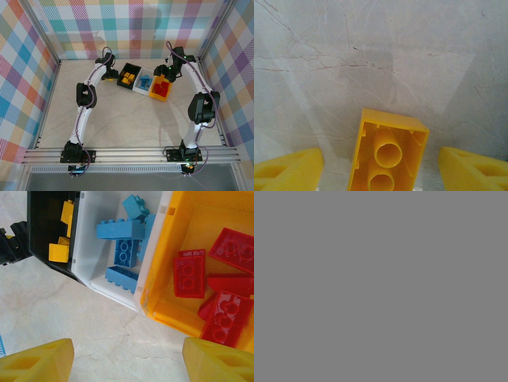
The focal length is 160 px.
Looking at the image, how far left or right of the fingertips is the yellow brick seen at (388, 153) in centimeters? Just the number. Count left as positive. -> -0.4
